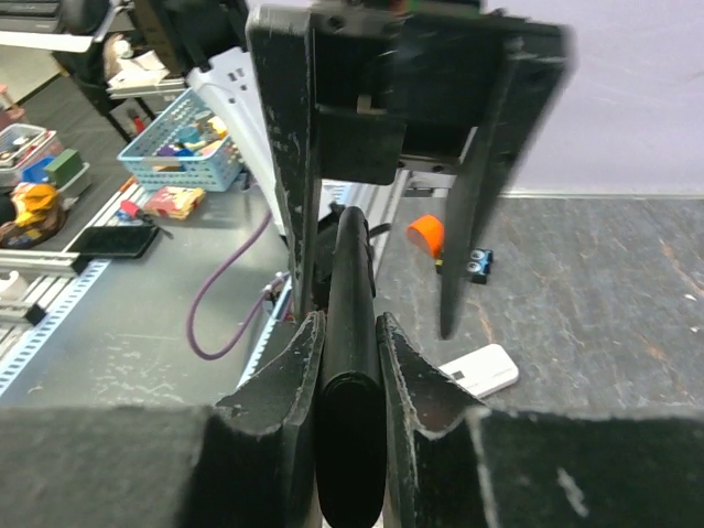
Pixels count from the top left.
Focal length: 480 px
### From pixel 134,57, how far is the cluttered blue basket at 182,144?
485 mm

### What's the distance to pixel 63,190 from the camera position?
2548 mm

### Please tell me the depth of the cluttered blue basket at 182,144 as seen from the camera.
979 mm

